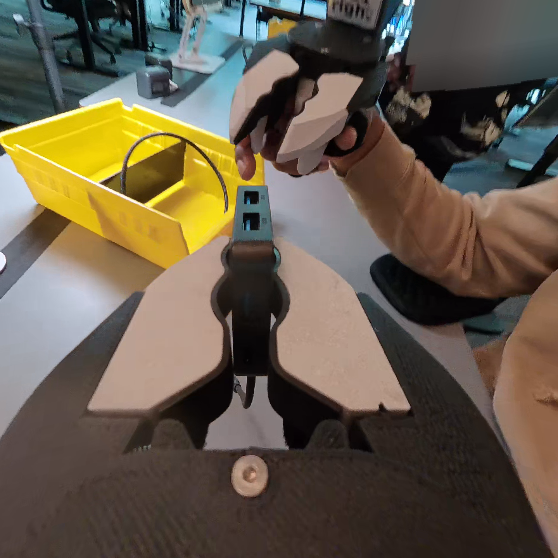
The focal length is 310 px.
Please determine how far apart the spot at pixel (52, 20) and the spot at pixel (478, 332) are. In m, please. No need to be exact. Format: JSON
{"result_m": 5.39}
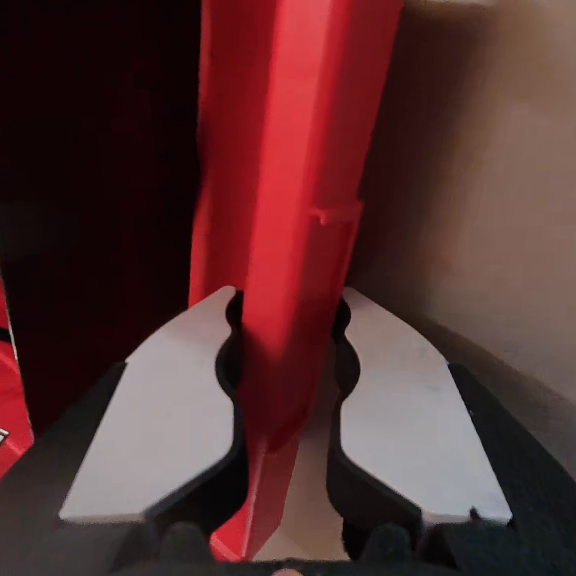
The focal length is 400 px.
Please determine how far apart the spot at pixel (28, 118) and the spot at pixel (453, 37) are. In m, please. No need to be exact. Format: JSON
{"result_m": 0.11}
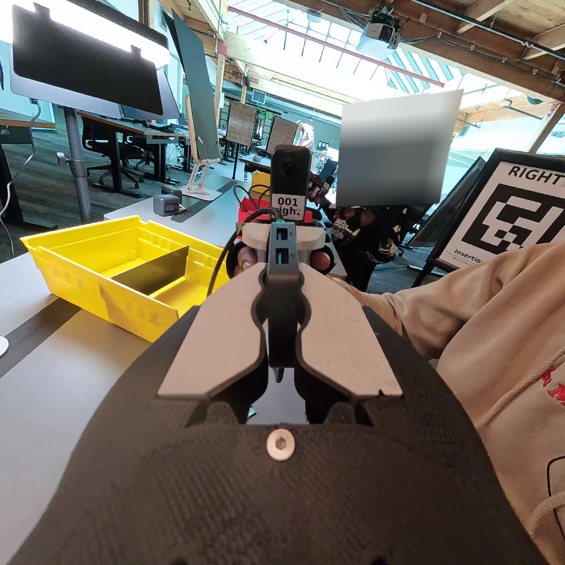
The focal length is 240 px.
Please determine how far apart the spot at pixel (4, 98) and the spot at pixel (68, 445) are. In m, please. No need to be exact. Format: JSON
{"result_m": 6.14}
